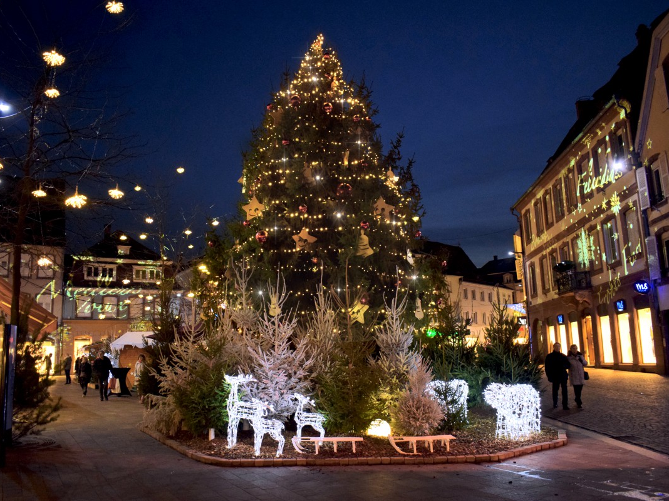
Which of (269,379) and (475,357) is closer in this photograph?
(269,379)

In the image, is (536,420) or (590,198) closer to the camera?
(536,420)

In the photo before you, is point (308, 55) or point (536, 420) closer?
point (536, 420)

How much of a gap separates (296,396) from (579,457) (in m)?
4.48

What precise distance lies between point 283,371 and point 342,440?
63.6 inches

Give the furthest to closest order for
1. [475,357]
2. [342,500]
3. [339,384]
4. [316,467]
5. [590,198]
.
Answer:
[590,198], [475,357], [339,384], [316,467], [342,500]

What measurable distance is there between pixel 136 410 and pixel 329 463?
10503 mm

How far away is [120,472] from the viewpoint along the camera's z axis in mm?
8286

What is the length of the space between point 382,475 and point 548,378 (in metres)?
9.38

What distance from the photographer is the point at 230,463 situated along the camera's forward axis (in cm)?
877

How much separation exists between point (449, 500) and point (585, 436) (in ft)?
18.8

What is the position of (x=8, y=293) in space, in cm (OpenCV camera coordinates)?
(-795, 104, 1435)

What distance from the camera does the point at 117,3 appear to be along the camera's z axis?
8.68 metres

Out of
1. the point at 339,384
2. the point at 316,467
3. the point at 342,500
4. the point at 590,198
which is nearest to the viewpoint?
the point at 342,500

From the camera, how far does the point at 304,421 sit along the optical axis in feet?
31.4

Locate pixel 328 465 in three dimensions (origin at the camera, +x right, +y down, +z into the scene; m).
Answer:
(-0.09, 3.20, 8.83)

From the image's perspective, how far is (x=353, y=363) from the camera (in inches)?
413

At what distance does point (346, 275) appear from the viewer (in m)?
16.8

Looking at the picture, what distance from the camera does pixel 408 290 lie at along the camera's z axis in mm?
18262

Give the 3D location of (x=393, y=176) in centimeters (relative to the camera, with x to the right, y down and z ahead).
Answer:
(198, -252, 2002)

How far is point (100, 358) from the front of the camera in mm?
21729

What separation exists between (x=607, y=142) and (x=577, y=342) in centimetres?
1181

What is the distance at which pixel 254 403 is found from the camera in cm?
958
